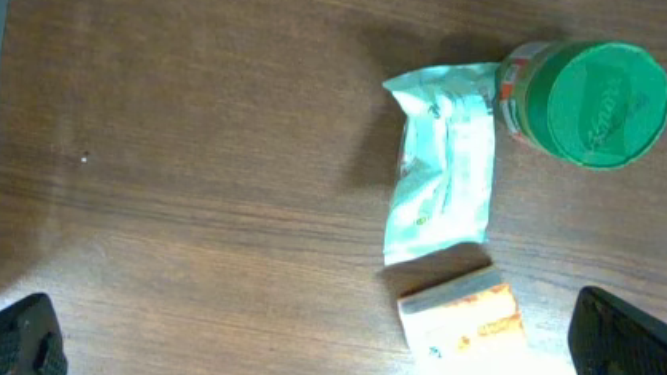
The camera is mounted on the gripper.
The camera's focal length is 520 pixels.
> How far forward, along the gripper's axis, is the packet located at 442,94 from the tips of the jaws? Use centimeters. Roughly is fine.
21 cm.
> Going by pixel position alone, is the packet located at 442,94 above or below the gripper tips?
Above.
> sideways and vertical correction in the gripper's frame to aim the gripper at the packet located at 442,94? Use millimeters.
Right 71 mm and down 37 mm.
